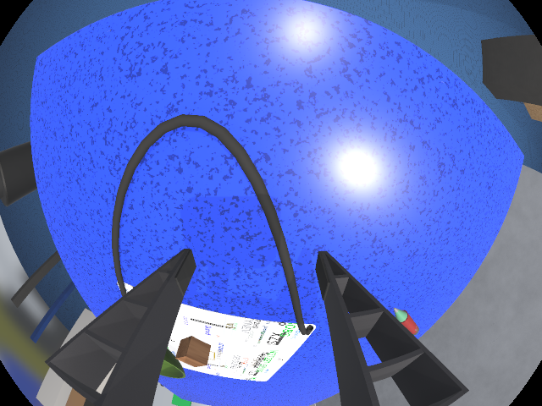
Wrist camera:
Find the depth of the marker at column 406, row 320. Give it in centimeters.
15.8 cm
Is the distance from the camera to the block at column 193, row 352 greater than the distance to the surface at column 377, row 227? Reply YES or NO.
YES
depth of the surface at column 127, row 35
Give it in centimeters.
6.6 cm
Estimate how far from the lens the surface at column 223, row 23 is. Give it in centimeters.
7.1 cm
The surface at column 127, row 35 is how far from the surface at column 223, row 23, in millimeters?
67 mm
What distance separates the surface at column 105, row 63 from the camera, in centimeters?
7.2 cm
